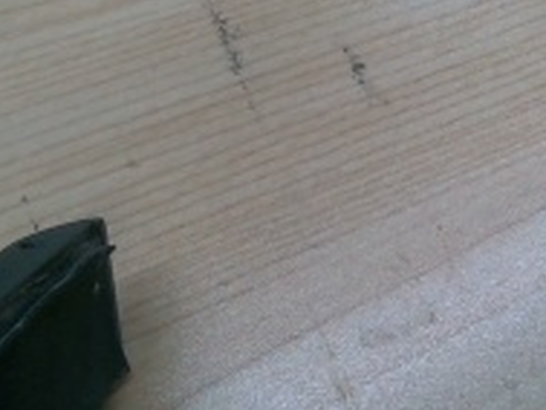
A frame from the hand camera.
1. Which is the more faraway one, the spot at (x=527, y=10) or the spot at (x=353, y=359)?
The spot at (x=527, y=10).
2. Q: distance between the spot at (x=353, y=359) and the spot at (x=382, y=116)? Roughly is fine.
5 cm.
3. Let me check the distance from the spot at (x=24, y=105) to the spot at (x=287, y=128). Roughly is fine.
5 cm.
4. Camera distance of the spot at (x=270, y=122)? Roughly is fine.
12 cm.
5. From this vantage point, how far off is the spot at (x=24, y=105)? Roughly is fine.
13 cm.
